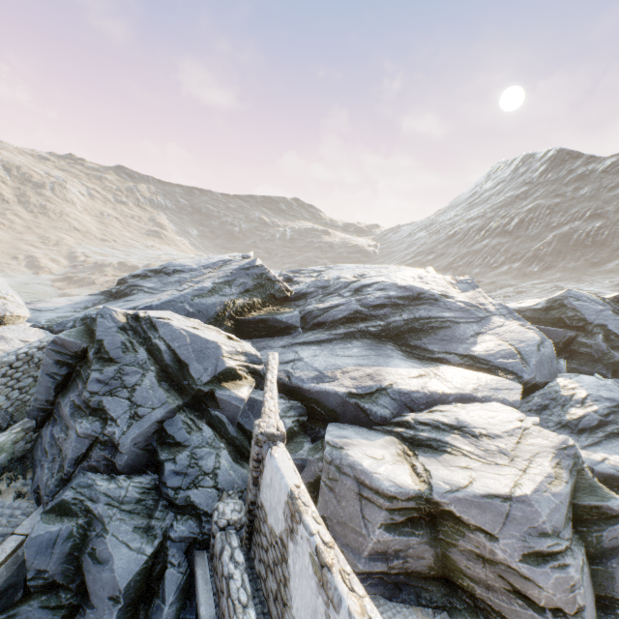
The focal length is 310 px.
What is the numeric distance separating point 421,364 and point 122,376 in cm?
1163

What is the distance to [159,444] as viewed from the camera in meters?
8.59

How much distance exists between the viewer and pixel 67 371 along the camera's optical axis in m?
10.0

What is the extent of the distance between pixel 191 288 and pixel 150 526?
31.2 ft

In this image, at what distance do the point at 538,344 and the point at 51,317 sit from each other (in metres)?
23.4

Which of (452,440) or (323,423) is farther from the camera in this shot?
(323,423)

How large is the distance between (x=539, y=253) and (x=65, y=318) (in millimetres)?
89826

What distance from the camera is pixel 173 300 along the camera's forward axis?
1369 centimetres

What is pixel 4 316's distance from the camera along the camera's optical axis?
1351 cm

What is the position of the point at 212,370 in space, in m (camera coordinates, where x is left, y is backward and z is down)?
(3.16, -10.05, 1.99)

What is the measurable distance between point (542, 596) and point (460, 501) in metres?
1.85

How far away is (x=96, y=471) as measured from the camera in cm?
800

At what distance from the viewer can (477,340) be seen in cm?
1542

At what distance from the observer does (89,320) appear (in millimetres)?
10938

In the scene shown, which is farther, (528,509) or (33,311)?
(33,311)

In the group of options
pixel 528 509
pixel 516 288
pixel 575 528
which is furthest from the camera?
pixel 516 288

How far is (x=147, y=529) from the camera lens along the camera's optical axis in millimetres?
7453

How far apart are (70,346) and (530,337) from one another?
19.6m

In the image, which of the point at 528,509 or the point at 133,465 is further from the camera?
the point at 133,465

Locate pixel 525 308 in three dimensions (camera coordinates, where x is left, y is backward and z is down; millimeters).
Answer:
(-15737, -22531, -106)

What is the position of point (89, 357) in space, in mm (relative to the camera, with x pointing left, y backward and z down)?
(6776, -9531, 1474)

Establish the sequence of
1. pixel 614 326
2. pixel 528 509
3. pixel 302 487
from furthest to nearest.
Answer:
pixel 614 326, pixel 528 509, pixel 302 487

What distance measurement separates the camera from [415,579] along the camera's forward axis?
7.17 metres
